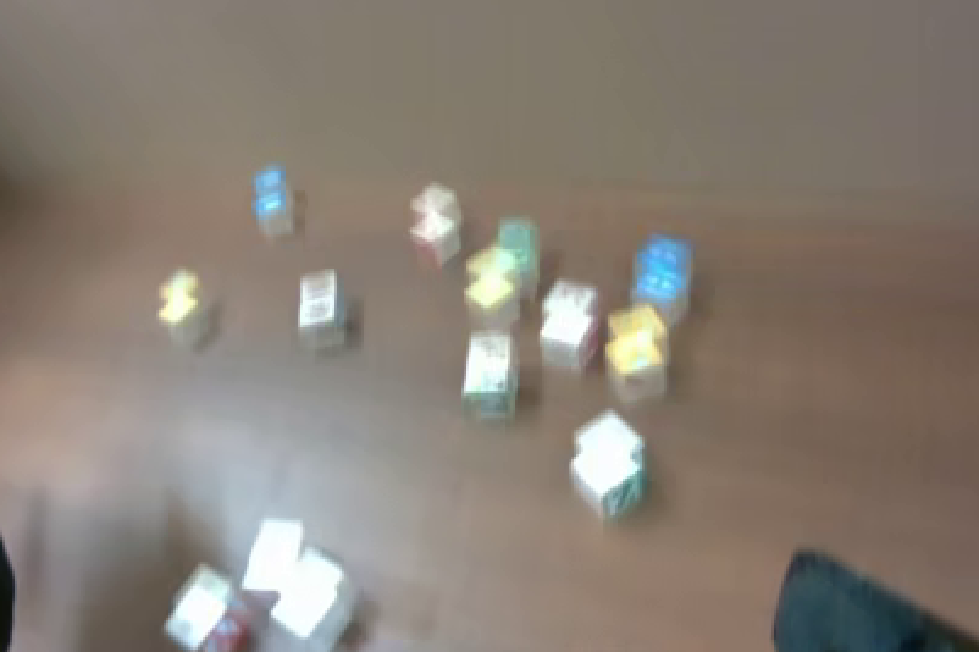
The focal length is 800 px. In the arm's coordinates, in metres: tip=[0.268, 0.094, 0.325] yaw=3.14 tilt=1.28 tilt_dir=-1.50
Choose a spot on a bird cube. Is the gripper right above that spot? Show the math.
Bird cube: at (211, 616)
Where the gripper would land: below the image
Error right in the image ≈ -0.196 m
Error up in the image ≈ 0.173 m
Image right, in the arm's axes = (cos(yaw), sin(yaw)) = (cos(3.14), sin(3.14)) = (-1.000, 0.002)
Image up, in the arm's axes = (-sin(yaw), cos(yaw)) = (-0.002, -1.000)
Move = error right × image right + error up × image up = -0.196 × (-1.000, 0.002) + 0.173 × (-0.002, -1.000) = (0.196, -0.173) m
New position = tip + move = (0.268, 0.094) + (0.196, -0.173) = (0.464, -0.079) m
Distance to move = √(0.196² + (-0.173)²) = 0.261 m
Lined up (within 0.02 m)? 0.261 ≥ 0.02, so no
